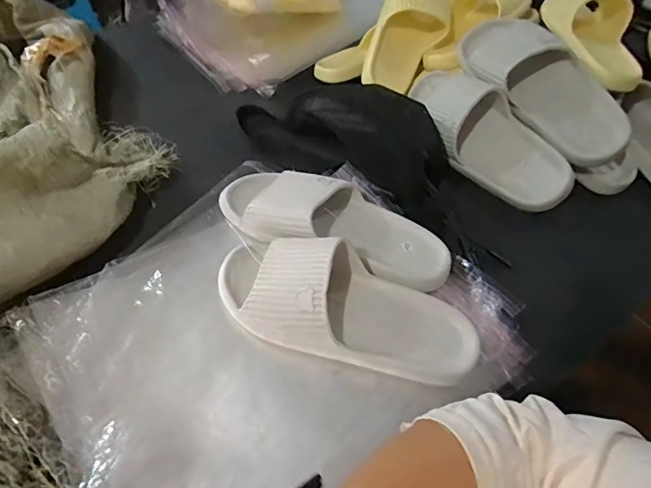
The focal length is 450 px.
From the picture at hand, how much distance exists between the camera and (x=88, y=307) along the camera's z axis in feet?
1.472

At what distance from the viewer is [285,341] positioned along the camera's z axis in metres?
0.458

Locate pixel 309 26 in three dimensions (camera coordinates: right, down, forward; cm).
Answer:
(-3.4, -43.7, 90.4)

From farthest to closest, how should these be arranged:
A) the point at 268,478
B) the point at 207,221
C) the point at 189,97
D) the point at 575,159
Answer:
the point at 189,97, the point at 575,159, the point at 207,221, the point at 268,478

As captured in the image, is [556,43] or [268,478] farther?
[556,43]

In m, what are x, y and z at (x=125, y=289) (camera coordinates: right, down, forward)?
(-0.216, 0.049, 0.471)

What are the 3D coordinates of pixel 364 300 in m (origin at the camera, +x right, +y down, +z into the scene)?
(0.040, 0.058, 0.472)

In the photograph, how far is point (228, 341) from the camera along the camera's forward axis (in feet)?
1.535

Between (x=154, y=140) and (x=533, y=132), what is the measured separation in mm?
539

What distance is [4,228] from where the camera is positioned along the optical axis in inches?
18.22

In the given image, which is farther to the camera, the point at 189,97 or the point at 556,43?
the point at 189,97

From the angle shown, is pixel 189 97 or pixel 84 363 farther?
pixel 189 97

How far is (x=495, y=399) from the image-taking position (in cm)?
31.8

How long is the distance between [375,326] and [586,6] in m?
0.682

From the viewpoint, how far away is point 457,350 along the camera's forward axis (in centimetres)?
45.3

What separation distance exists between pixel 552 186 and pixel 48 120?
646 millimetres

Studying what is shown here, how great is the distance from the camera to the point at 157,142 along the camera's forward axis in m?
0.658

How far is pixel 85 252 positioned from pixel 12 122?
11.52 inches

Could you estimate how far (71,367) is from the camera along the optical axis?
40.9 centimetres

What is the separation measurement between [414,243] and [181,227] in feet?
0.926

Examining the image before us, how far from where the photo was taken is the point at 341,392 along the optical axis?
1.423 feet

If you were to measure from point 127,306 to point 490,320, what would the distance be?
0.388 m

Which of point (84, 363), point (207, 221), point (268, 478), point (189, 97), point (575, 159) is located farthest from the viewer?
point (189, 97)
